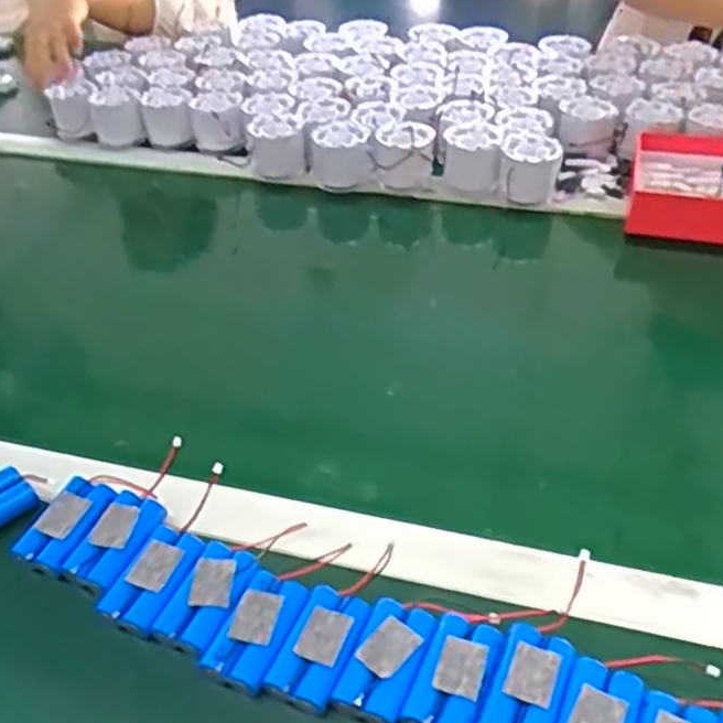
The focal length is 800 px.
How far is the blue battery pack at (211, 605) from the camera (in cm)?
46.3
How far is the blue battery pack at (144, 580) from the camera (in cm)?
47.3
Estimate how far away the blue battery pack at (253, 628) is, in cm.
44.5
